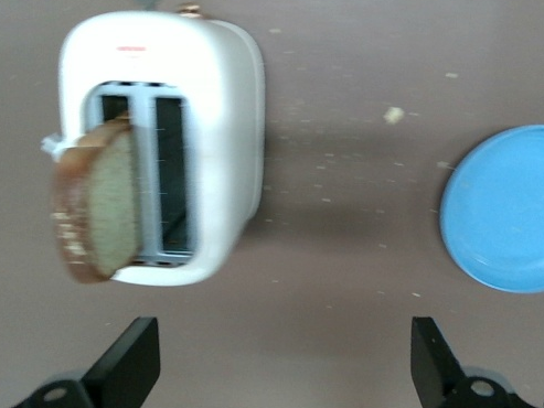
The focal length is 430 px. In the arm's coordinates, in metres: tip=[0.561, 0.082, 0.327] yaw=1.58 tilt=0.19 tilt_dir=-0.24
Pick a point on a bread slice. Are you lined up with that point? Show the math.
Bread slice: pixel (95, 188)
Spot straight below the gripper: (317, 140)
Gap right in the image ≈ -0.138 m
Gap up in the image ≈ 0.018 m (measured in the arm's xy plane; from this camera angle, the point appears below the landing spot)
Image right, in the arm's axes = (cos(yaw), sin(yaw)) = (cos(1.58), sin(1.58)) = (-0.009, 1.000)
Image up, in the arm's axes = (-sin(yaw), cos(yaw)) = (-1.000, -0.009)
Move = gap right × image right + gap up × image up = -0.138 × (-0.009, 1.000) + 0.018 × (-1.000, -0.009) = (-0.017, -0.138) m
New position = tip + move = (0.561, 0.082) + (-0.017, -0.138) = (0.544, -0.056) m
Distance to move = √((-0.017)² + (-0.138)²) = 0.139 m
Lined up (within 0.02 m)? 0.139 ≥ 0.02, so no
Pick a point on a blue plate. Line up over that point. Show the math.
Blue plate: pixel (534, 201)
Spot straight below the gripper: (317, 140)
Gap right in the image ≈ 0.250 m
Gap up in the image ≈ -0.075 m
Image right, in the arm's axes = (cos(yaw), sin(yaw)) = (cos(1.58), sin(1.58)) = (-0.009, 1.000)
Image up, in the arm's axes = (-sin(yaw), cos(yaw)) = (-1.000, -0.009)
Move = gap right × image right + gap up × image up = 0.250 × (-0.009, 1.000) + (-0.075) × (-1.000, -0.009) = (0.073, 0.251) m
New position = tip + move = (0.561, 0.082) + (0.073, 0.251) = (0.634, 0.333) m
Distance to move = √(0.073² + 0.251²) = 0.261 m
Lined up already (within 0.02 m)? 0.261 ≥ 0.02, so no
